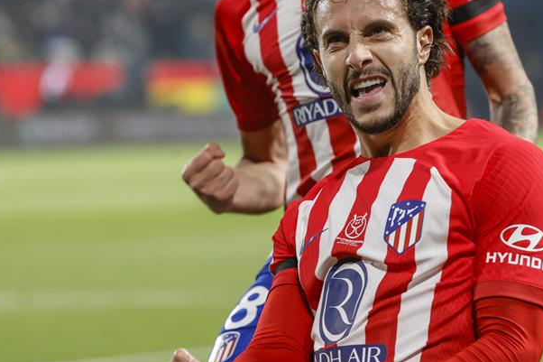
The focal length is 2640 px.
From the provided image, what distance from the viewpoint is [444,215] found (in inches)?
239

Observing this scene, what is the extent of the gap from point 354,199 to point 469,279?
20.0 inches

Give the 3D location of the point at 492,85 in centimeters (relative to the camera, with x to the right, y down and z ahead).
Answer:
(73, -32, 875)

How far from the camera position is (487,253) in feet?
19.4

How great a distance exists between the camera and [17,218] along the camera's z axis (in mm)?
31501

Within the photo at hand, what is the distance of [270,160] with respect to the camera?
399 inches

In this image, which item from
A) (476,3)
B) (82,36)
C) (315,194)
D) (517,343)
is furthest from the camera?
(82,36)

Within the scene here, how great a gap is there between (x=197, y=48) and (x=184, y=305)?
38134 millimetres

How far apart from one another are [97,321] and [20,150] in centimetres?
3393

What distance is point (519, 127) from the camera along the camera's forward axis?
8503mm

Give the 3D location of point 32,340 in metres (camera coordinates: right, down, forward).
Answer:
(-1.54, 1.03, 17.01)

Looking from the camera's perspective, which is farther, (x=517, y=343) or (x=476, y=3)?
(x=476, y=3)

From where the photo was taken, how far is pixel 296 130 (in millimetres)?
9041

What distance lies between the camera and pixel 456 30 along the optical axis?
865 centimetres

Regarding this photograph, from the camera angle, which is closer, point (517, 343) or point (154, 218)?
point (517, 343)

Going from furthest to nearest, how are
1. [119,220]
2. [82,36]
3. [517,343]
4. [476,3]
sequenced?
[82,36] → [119,220] → [476,3] → [517,343]

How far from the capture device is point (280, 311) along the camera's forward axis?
21.6 feet

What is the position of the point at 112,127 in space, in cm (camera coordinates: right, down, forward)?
(-324, -108, 5390)

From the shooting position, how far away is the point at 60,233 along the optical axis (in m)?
28.2

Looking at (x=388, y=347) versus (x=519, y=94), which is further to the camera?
(x=519, y=94)

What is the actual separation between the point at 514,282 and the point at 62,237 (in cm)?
2184

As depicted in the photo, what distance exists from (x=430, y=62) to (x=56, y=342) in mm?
10322

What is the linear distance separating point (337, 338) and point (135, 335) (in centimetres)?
1092
